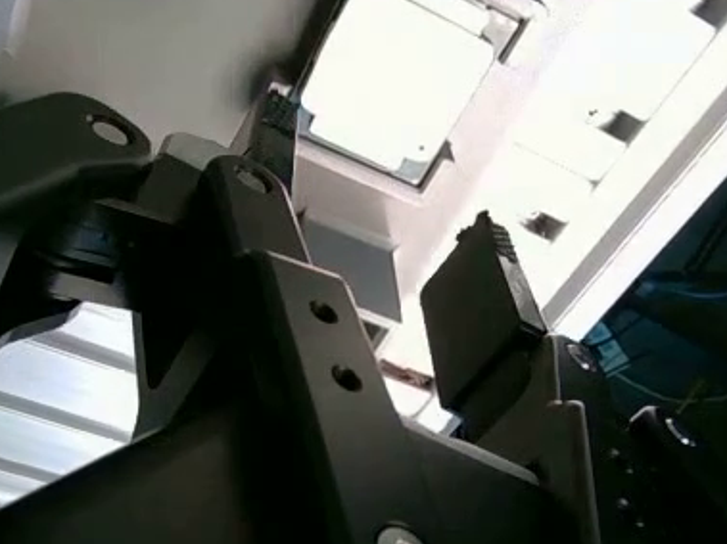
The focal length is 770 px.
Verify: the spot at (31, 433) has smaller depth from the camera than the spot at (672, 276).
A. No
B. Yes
B
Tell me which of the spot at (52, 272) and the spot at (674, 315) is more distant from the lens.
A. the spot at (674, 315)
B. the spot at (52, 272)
A
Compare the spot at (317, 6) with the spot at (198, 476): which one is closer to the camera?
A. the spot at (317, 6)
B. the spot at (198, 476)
B
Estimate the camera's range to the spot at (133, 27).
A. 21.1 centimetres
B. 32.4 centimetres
A
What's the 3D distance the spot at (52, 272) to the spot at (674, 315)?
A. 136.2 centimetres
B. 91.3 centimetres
A
